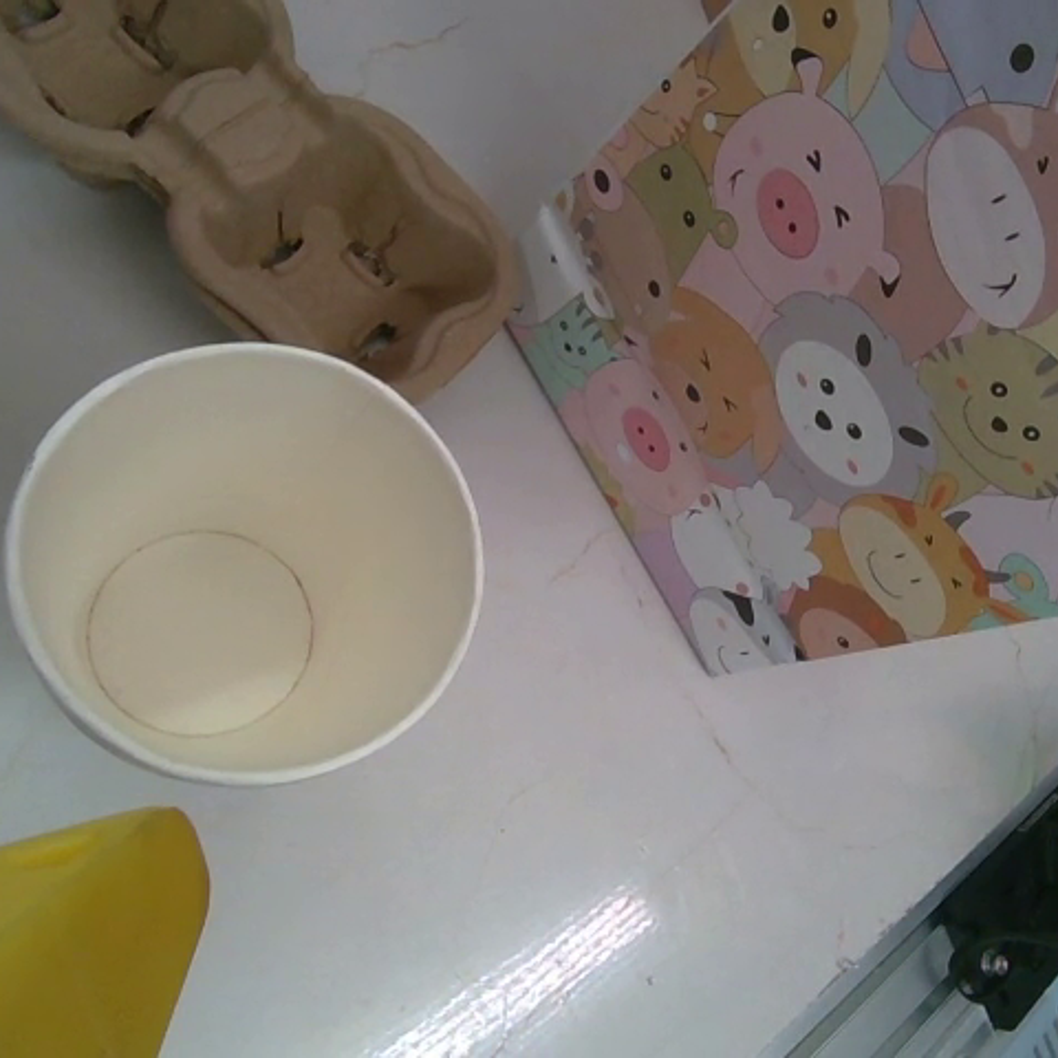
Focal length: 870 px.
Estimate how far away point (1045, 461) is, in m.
0.223
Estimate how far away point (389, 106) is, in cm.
38.3
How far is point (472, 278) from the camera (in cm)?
33.1
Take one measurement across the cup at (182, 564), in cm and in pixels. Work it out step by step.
Real size ≈ 8.6 cm
Edge pixels: (7, 564), (481, 564)
Size in the image = 481 − 7 = 474 px
